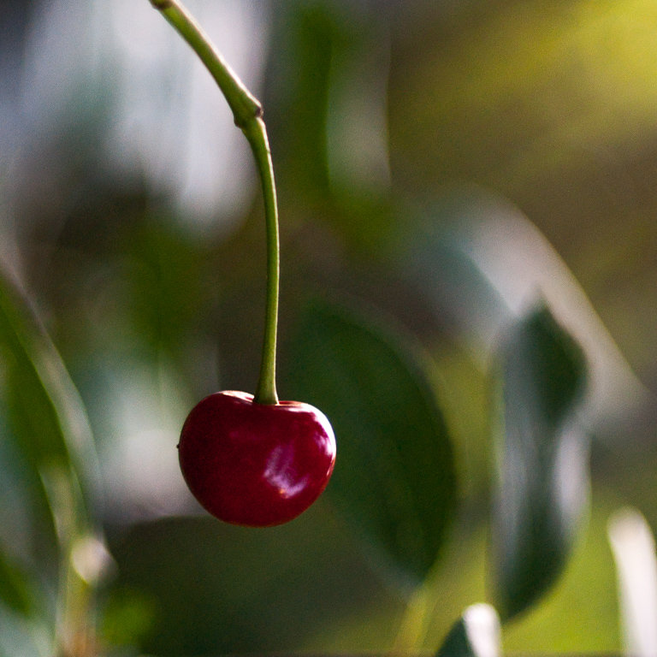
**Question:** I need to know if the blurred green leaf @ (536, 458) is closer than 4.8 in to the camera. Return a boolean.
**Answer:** False

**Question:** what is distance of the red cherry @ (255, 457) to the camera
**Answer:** 5.3 in

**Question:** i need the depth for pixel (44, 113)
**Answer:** 9.8 in

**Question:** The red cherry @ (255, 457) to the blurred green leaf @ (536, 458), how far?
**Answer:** 2.8 in

